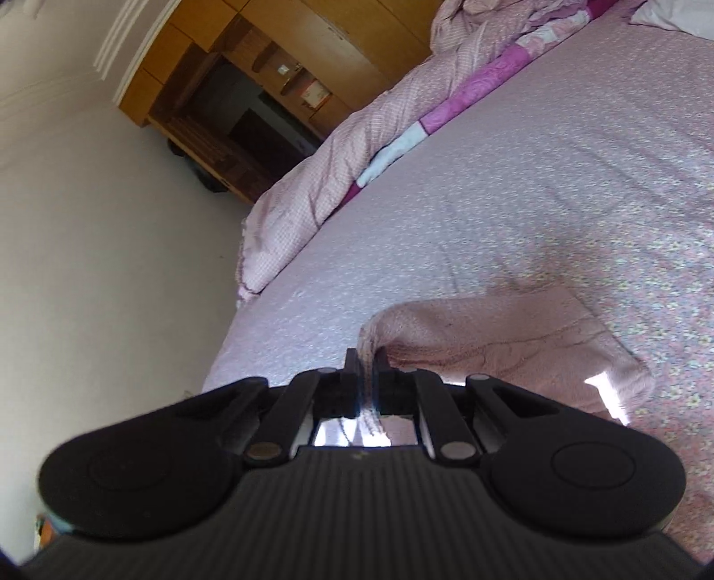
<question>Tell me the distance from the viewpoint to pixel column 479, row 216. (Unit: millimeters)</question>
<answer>502 mm or so.</answer>
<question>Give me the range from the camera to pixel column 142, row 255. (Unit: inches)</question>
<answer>Pixel column 142, row 255 sits about 78.9 in away.</answer>
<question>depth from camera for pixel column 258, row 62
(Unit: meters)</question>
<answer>Roughly 2.573 m.</answer>
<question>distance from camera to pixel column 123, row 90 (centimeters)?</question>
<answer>The camera is 225.1 cm from pixel column 123, row 90.</answer>
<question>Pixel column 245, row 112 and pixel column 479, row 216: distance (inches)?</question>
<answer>roughly 149.1 in</answer>
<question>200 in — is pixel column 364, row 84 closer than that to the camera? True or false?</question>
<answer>True.</answer>
